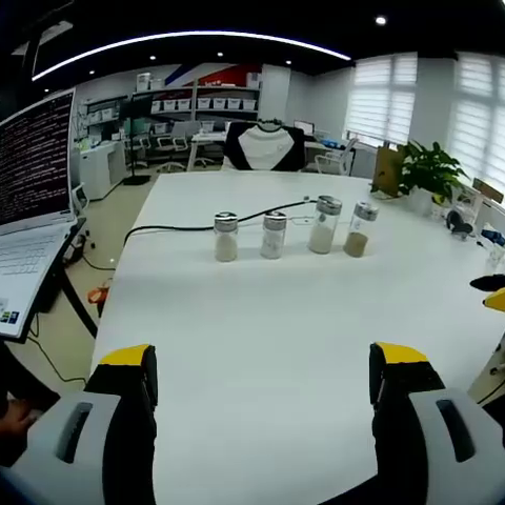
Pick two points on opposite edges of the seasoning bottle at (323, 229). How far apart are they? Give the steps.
True size ~ 12.8 cm
Endpoints: (319, 252), (330, 196)
Apparent size = sqrt((330 - 319)**2 + (252 - 196)**2) = 57 px
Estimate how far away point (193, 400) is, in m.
0.209
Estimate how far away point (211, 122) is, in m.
3.884
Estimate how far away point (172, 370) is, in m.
0.238
